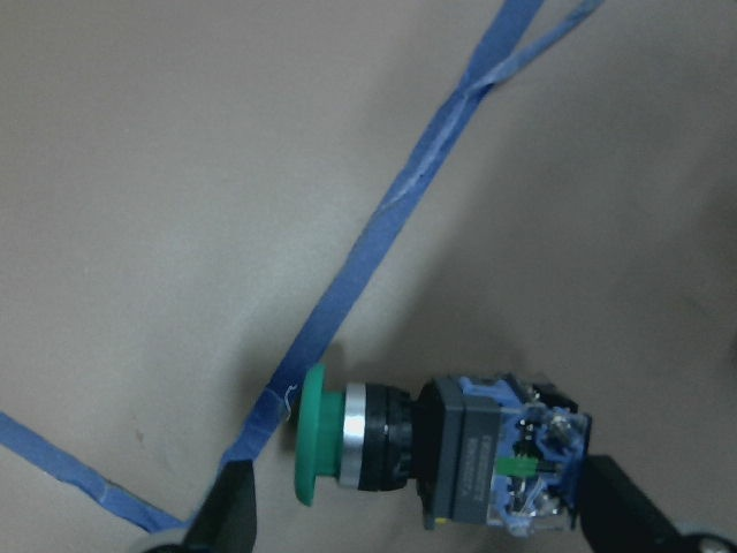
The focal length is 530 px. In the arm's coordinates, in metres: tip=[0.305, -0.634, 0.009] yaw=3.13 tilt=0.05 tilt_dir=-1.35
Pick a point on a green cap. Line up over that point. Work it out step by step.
Green cap: pixel (324, 408)
Spot straight below the gripper: (413, 470)
Error right in the picture: about -0.025 m
Error up in the picture: about 0.024 m
Picture right, in the arm's axes = (cos(yaw), sin(yaw)) = (cos(3.13), sin(3.13)) = (-1.000, 0.012)
Picture up, in the arm's axes = (-sin(yaw), cos(yaw)) = (-0.012, -1.000)
Move = error right * picture right + error up * picture up = -0.025 * (-1.000, 0.012) + 0.024 * (-0.012, -1.000) = (0.025, -0.024) m
New position = tip + move = (0.305, -0.634) + (0.025, -0.024) = (0.330, -0.658) m
Distance to move = sqrt(0.025^2 + (-0.024)^2) = 0.035 m
Already lined up (within 0.02 m)? 0.035 >= 0.02, so no
